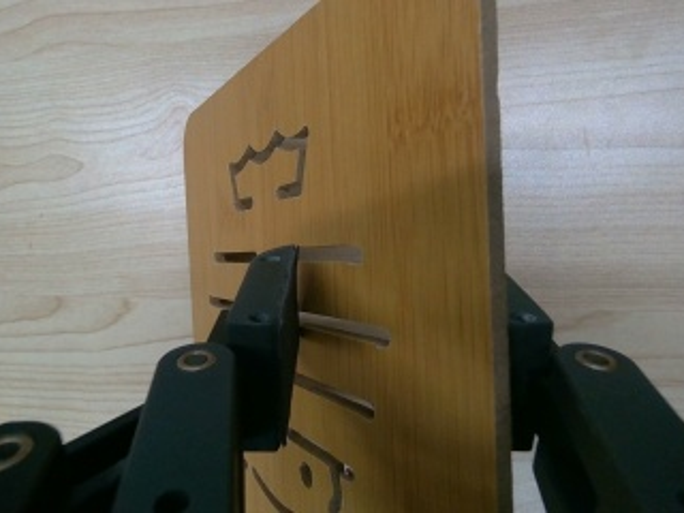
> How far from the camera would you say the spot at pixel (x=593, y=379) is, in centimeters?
6.6 centimeters.
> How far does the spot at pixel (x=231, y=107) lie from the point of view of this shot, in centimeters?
13.7 centimeters.
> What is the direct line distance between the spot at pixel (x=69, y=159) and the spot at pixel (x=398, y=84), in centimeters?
17.5 centimeters.
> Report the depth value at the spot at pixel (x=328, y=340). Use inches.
3.5 inches.
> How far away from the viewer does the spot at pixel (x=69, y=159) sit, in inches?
7.6 inches.
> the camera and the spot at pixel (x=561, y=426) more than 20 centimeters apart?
No.
